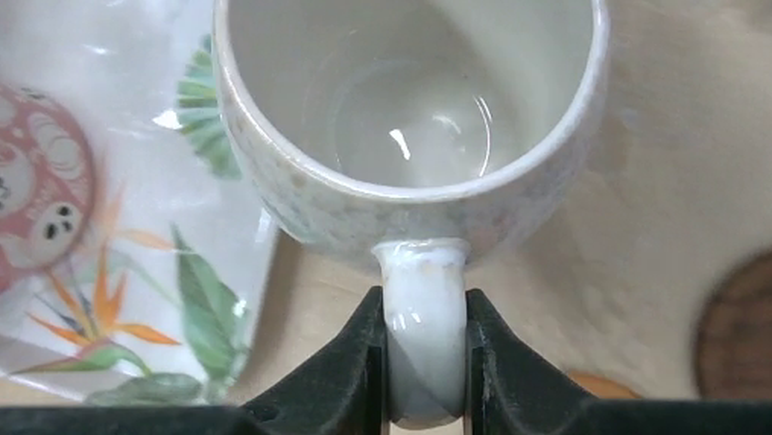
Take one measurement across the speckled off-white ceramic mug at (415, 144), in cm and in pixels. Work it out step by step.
Actual size ≈ 7.5 cm
Edges: (233, 144), (587, 144)
Size in pixels = 587 - 233 = 354 px
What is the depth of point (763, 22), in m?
0.227
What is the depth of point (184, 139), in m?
0.258
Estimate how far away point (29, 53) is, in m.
0.269
